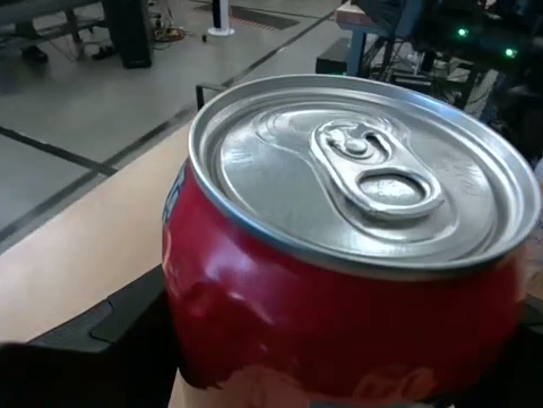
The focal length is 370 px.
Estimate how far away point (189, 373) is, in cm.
7.6
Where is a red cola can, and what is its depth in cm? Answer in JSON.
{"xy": [353, 209], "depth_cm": 6.4}
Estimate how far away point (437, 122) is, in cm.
8.4
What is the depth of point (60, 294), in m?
0.228
